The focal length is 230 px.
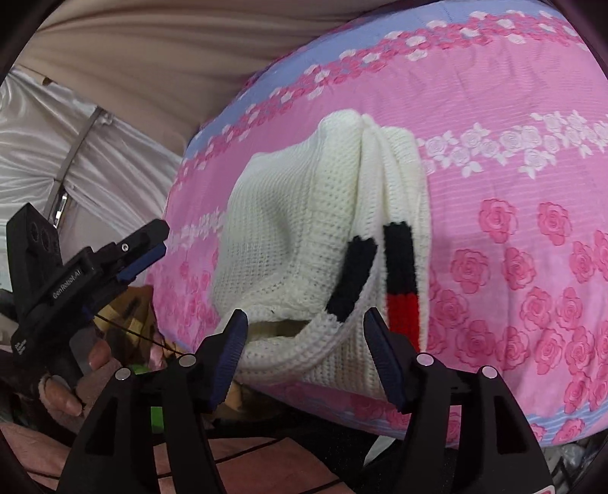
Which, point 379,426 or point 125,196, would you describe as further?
point 125,196

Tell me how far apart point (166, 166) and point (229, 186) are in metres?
0.555

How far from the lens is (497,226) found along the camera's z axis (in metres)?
0.144

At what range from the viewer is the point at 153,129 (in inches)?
25.82

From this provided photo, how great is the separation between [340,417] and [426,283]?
0.152 meters

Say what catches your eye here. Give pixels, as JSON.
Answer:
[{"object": "pink rose-printed bedsheet", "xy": [513, 190]}, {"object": "cream-white knitted garment", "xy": [304, 243]}]

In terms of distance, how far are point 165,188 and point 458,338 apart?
99.0 cm

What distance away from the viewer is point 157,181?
2.507 ft

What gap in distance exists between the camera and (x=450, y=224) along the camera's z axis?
172 mm

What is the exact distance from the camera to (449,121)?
187 millimetres

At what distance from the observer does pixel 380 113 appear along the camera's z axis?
24.8cm

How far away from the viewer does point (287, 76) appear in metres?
0.464

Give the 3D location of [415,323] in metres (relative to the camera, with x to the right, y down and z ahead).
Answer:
(0.074, 0.047, 0.144)

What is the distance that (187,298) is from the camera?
45.0 cm

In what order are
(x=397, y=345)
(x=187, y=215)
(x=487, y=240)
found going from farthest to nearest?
(x=187, y=215) > (x=487, y=240) > (x=397, y=345)

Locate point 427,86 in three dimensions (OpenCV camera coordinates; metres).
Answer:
(0.150, -0.208, 0.210)

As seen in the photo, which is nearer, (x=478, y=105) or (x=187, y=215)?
(x=478, y=105)

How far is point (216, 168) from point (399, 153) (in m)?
0.489
